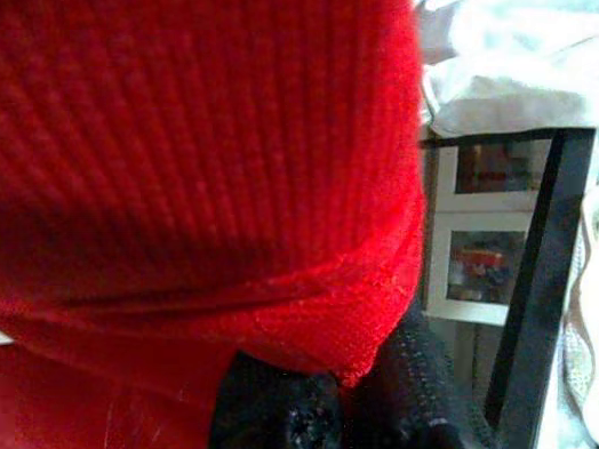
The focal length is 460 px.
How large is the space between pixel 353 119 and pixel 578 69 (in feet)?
1.055

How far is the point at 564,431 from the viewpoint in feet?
0.765

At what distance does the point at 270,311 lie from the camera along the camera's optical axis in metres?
0.057

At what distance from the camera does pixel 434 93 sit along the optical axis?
0.296 metres

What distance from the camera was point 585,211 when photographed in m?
0.264

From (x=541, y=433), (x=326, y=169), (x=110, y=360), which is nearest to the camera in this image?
(x=326, y=169)

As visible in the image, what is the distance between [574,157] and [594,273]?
83 mm

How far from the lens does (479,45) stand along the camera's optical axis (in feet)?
1.096

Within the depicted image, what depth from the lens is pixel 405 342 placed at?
0.061 meters

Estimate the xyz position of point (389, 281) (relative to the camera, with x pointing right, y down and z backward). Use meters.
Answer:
(0.012, 0.008, -0.060)

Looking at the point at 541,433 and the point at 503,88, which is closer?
the point at 541,433

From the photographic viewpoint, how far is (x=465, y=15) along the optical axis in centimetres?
33.2

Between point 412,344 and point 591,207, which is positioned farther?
point 591,207

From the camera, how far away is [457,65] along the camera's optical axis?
0.289 m

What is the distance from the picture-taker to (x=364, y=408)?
0.198 ft

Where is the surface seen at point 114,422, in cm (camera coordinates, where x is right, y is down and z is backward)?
(-4.7, 5.1, -11.6)

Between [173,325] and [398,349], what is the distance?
0.030 m

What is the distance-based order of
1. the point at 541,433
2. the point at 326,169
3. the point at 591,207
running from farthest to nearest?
1. the point at 591,207
2. the point at 541,433
3. the point at 326,169

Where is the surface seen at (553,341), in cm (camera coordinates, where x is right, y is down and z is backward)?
(12.5, 5.8, -22.8)

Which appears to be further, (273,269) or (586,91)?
(586,91)

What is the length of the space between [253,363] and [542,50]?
343 mm

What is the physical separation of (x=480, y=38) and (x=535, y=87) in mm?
76
